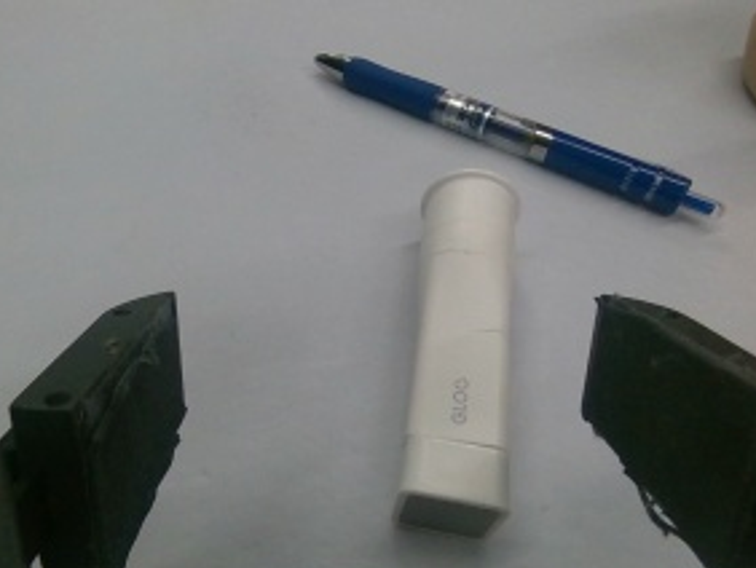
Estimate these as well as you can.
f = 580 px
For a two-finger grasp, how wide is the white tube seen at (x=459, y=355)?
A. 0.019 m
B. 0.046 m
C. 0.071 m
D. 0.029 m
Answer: A. 0.019 m
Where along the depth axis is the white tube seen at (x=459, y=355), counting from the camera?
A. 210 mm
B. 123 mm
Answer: B. 123 mm
